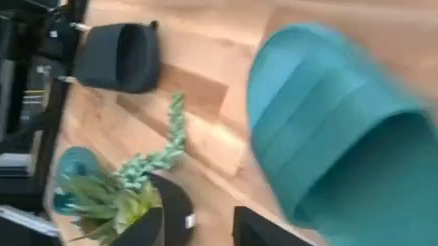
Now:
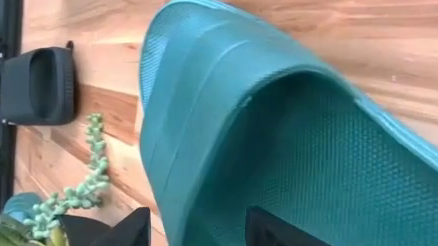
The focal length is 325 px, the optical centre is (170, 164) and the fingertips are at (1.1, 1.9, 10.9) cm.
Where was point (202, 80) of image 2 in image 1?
[333, 103]
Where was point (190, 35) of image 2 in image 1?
[321, 64]
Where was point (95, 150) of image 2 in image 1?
[175, 123]
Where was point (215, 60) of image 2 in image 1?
[346, 91]
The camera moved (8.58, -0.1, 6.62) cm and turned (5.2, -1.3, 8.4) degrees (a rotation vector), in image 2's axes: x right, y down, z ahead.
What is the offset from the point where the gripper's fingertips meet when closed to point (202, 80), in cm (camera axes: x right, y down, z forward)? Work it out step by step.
Match in image 1: (333, 103)
Lens distortion: small
Corrected for the turn = (333, 103) rotated by (-5.2, 1.3, -8.4) degrees = (331, 109)
Disparity in x = 331 - 202 = 129 px
Pixels from centre = 331 - 170 = 161 px
Depth = (focal length × move right - pixels from centre × move ahead) / disparity = (325 × 8.58 - 161 × 6.62) / 129 = (2788.5 - 1065.82) / 129 = 1722.68 / 129 = 13.4 cm
Right of the camera = (x - centre x) × depth / focal length = (202 - 170) × 13.4 / 325 = 1.3 cm
Down from the camera = (y - centre y) × depth / focal length = (80 - 164) × 13.4 / 325 = -3.5 cm
From the fingertips = (right, down, depth) - fingertips = (1.3, -3.5, 13.4) - (1.1, 1.9, 10.9) = (0.2, -5.4, 2.5) cm
Between the fingers? no
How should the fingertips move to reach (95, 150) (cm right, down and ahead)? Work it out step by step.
Match in image 1: (175, 123)
Lens distortion: small
Corrected for the turn = (175, 123) rotated by (-5.2, 1.3, -8.4) degrees = (178, 152)
Disparity in x = 178 - 95 = 83 px
Pixels from centre = 178 - 170 = 8 px
Depth = (focal length × move right - pixels from centre × move ahead) / disparity = (325 × 8.58 - 8 × 6.62) / 83 = (2788.5 - 52.96) / 83 = 2735.54 / 83 = 33.0 cm
Right of the camera = (x - centre x) × depth / focal length = (95 - 170) × 33.0 / 325 = -7.6 cm
Down from the camera = (y - centre y) × depth / focal length = (150 - 164) × 33.0 / 325 = -1.4 cm
From the fingertips = (right, down, depth) - fingertips = (-7.6, -1.4, 33.0) - (1.1, 1.9, 10.9) = (-8.7, -3.3, 22.1) cm
Between the fingers? no
